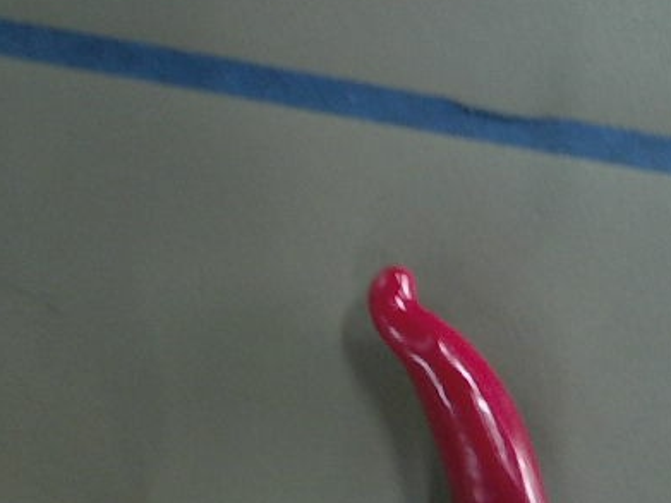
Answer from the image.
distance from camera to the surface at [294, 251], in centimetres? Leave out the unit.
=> 20.3
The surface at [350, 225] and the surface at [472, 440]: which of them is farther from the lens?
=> surface at [350, 225]
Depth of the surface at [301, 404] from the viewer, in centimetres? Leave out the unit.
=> 19.8
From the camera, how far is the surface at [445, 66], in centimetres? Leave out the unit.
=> 20.8
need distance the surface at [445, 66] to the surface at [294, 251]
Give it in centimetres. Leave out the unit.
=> 6.1
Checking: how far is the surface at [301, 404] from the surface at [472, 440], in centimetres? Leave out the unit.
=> 4.5
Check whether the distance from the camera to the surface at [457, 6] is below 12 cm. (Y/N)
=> N
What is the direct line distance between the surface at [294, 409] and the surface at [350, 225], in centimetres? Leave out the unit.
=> 4.8
